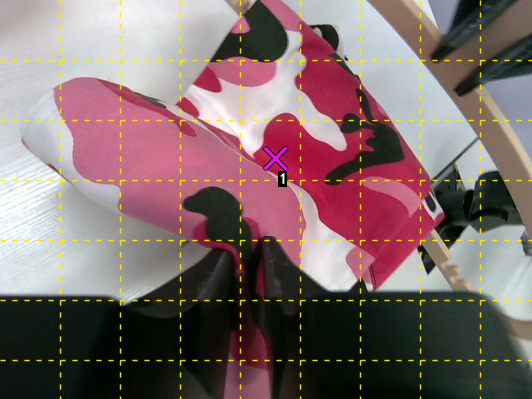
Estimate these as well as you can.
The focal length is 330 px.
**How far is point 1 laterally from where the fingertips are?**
15 millimetres right.

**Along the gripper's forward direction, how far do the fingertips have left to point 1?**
107 millimetres.

